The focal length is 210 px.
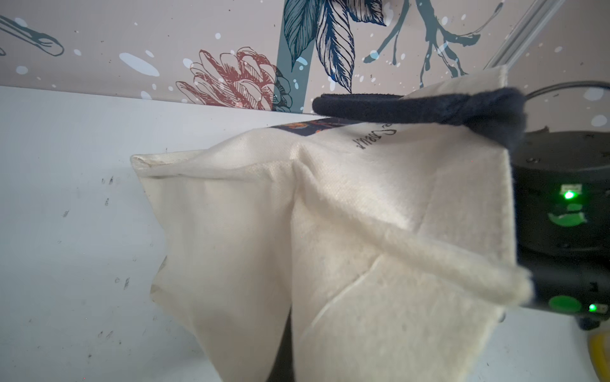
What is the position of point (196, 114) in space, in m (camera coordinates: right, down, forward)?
(-0.229, -0.144, 0.457)

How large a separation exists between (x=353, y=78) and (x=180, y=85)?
43.4cm

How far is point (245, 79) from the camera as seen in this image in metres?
0.513

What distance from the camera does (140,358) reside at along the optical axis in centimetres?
20.2

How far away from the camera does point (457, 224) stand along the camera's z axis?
0.065m

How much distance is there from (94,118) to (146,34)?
0.177m

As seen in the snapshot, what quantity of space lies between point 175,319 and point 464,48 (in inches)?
34.05

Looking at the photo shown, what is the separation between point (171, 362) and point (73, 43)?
53.2 cm

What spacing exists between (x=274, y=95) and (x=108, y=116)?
0.342 meters

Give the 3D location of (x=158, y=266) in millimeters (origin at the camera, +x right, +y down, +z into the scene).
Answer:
(-172, 89, 254)

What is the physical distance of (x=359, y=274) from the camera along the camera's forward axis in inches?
2.56

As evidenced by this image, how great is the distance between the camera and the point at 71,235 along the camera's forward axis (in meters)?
0.253

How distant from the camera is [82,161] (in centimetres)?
32.0

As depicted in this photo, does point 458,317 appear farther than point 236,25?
No

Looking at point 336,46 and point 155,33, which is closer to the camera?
point 155,33

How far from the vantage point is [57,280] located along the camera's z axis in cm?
22.3

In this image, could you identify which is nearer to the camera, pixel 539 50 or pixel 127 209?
pixel 127 209

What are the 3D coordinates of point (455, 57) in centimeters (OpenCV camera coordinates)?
(44.2, -35.1, 61.9)

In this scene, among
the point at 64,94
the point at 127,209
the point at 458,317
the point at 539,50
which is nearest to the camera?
the point at 458,317

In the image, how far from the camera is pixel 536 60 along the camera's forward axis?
57.8 centimetres

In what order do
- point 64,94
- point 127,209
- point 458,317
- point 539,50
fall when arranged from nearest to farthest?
point 458,317 → point 127,209 → point 64,94 → point 539,50

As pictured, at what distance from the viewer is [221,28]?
17.18 inches

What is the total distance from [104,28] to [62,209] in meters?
0.325
